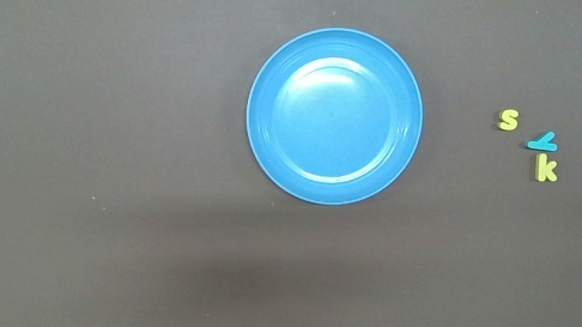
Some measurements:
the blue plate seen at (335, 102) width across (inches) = 8
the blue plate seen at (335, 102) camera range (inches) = 21
